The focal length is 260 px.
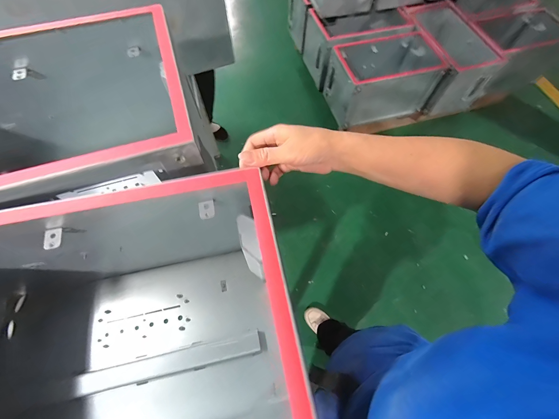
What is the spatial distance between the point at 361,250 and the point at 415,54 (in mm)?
1136

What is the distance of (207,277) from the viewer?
556 mm

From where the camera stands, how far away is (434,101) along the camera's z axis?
5.079 ft

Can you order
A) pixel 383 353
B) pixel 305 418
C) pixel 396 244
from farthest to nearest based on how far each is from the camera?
pixel 396 244 > pixel 383 353 > pixel 305 418

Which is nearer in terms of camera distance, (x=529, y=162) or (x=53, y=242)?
(x=529, y=162)

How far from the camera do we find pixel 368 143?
28.6cm

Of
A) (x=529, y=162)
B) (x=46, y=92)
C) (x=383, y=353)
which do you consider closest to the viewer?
(x=529, y=162)

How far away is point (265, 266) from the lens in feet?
0.853

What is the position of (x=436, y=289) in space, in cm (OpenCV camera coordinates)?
(76.2, 39.0, 127.2)

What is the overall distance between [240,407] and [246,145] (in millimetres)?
614

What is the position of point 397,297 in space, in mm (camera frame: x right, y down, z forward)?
(591, 437, 1307)

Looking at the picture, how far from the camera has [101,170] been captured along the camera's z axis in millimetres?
314

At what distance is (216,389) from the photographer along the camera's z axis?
1.994 ft

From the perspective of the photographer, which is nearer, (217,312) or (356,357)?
(356,357)

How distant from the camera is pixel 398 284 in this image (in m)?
1.309

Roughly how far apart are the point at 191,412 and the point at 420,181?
0.654 m

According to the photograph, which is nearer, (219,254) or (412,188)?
(412,188)

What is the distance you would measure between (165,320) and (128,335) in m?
0.070

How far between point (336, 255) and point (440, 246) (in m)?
0.505

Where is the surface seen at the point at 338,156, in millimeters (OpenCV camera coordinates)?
(65, -59, 290)

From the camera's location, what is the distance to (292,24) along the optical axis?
175.7 centimetres

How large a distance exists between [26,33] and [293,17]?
1683 millimetres

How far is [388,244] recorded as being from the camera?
135.2 cm
